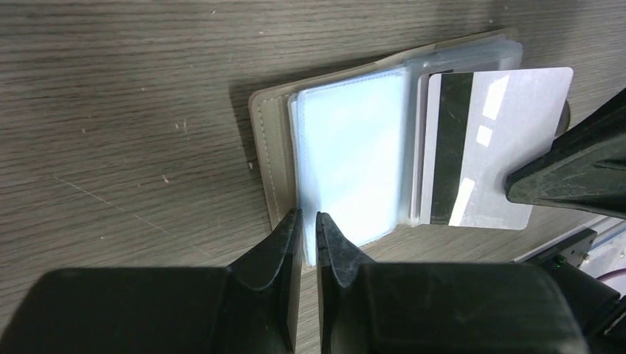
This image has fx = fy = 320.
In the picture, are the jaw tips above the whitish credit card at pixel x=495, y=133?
No.
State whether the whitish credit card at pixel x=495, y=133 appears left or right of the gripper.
I'm going with right.
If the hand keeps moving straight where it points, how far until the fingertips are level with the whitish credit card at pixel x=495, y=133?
About 28 millimeters along the axis.
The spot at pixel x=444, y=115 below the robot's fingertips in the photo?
No.
